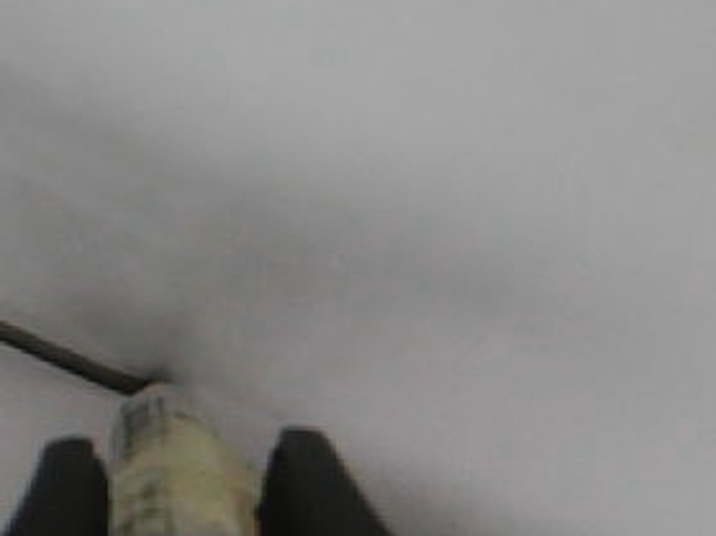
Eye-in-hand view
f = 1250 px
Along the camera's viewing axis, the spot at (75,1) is 17 centimetres out.
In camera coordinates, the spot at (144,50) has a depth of 17 centimetres.
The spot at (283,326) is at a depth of 19 centimetres.
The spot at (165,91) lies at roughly 18 centimetres from the camera.
